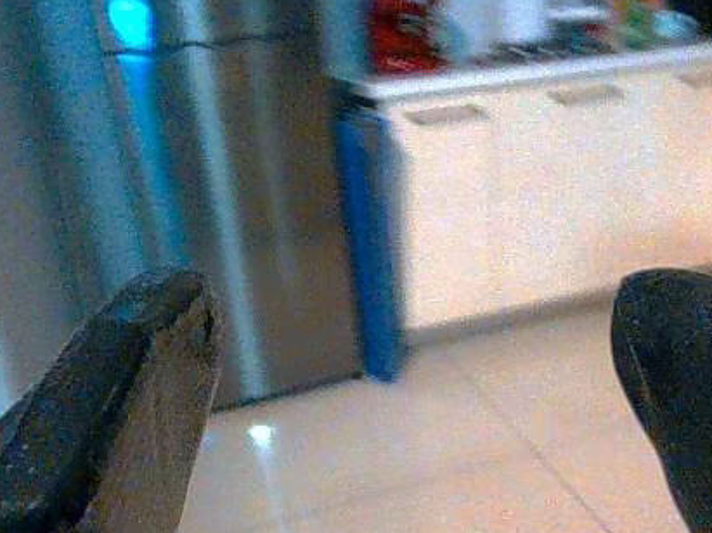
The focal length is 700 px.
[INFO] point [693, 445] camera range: 8.1 centimeters.
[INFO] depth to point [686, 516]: 8.5 centimeters.
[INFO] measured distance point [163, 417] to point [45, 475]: 1.9 centimeters.
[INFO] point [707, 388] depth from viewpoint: 7.7 centimeters.
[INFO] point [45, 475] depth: 6.1 centimeters.
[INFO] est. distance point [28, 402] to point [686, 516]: 7.6 centimeters.
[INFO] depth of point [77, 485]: 6.2 centimeters.
